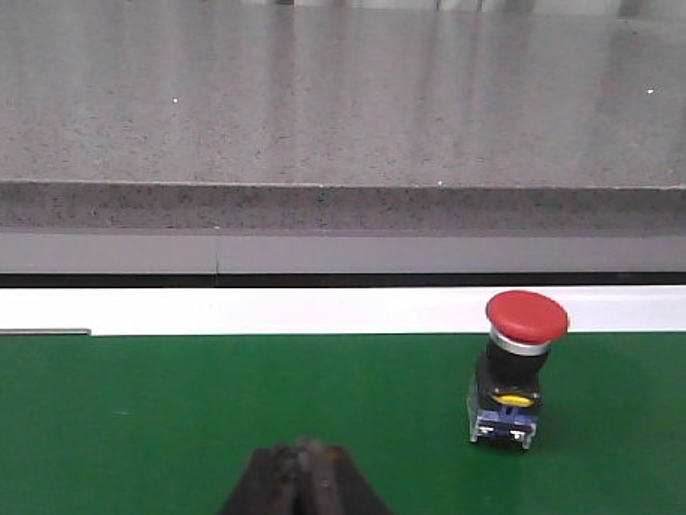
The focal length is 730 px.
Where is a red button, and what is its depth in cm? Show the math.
Location: (526, 316)
Edge pixels: (487, 311), (567, 324)
Apparent size = √((567 - 487)² + (324 - 311)²) = 81 px
Actual size ≈ 3.7 cm
Distance from the camera = focal length · actual size / apparent size = 730 · 3.7 / 81 = 33.3 cm
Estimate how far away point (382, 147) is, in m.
0.63
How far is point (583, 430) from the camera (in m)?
0.39
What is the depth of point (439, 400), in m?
0.41
